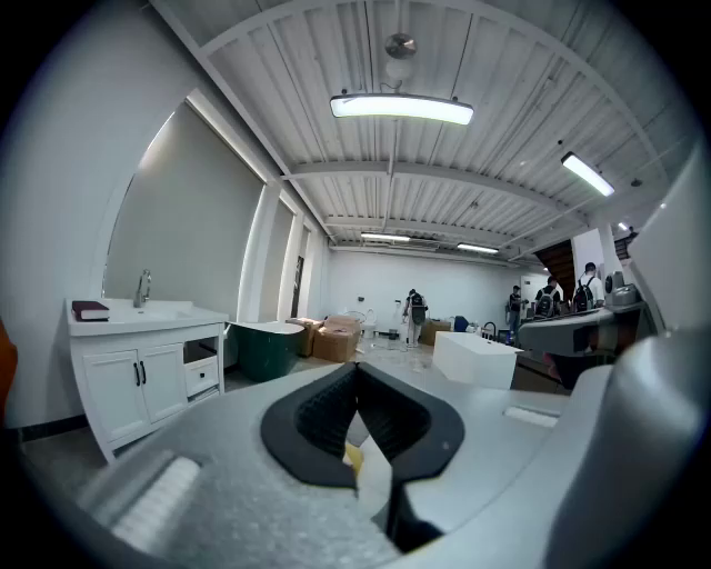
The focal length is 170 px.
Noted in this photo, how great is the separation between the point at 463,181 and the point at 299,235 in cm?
275.4

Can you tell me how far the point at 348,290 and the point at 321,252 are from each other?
53.28 inches

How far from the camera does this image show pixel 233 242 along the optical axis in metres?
1.667

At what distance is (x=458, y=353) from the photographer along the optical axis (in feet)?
6.052

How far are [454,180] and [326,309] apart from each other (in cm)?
425.1

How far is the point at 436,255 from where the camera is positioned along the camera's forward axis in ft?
14.435

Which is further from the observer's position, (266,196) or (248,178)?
(266,196)

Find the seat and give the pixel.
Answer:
(351,458)

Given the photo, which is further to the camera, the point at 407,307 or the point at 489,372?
the point at 407,307

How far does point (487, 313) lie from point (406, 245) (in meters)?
3.260

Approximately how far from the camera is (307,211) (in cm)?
314.2

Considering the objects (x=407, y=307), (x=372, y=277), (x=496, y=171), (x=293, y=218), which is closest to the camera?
(x=496, y=171)

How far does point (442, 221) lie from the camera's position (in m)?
3.249

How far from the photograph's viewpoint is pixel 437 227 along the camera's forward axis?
10.974 feet

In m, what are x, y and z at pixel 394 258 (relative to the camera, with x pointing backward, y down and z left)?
(-4.779, -0.717, -1.181)

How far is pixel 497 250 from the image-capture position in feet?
11.312

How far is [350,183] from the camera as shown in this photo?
246.6 centimetres

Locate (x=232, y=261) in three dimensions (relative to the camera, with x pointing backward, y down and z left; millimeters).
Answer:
(-1691, -246, 1398)
